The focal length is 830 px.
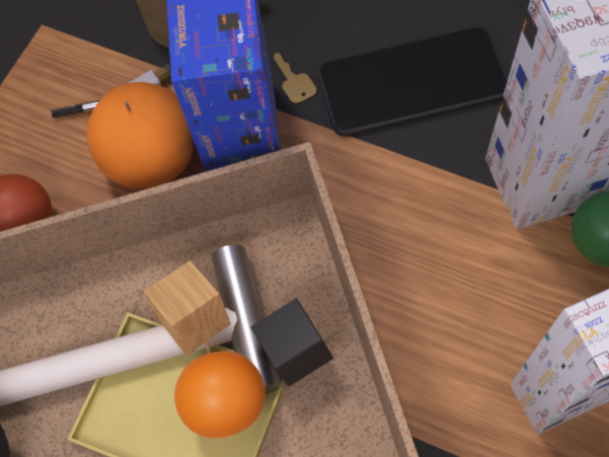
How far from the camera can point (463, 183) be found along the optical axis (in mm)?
666

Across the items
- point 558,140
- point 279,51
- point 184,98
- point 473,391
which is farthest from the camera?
point 279,51

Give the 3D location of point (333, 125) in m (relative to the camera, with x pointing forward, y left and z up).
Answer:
(0.687, -0.024, 0.085)

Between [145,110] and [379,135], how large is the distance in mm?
194

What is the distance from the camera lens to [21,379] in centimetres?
59.4

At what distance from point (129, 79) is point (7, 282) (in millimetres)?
203

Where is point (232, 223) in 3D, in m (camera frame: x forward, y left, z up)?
(0.663, 0.057, 0.004)

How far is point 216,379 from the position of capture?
0.532 metres

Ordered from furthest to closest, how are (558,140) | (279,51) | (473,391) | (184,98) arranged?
(279,51) > (473,391) > (184,98) > (558,140)

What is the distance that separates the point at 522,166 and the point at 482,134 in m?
0.101

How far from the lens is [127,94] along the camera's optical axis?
2.068 feet

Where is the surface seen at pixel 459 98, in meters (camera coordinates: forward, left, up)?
(0.688, -0.129, 0.108)

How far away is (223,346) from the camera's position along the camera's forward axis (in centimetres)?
62.3

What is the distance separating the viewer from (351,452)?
1.924 ft

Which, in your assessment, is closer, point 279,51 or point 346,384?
point 346,384

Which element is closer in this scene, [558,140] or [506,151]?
[558,140]

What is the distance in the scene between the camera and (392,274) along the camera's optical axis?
25.20 inches

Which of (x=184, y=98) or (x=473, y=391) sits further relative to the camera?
(x=473, y=391)

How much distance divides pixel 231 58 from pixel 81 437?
29.0 centimetres

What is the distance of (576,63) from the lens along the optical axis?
45.7 cm

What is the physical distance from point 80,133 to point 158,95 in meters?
0.111

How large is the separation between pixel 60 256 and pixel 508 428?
35.7cm

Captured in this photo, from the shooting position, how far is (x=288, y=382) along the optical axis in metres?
0.570
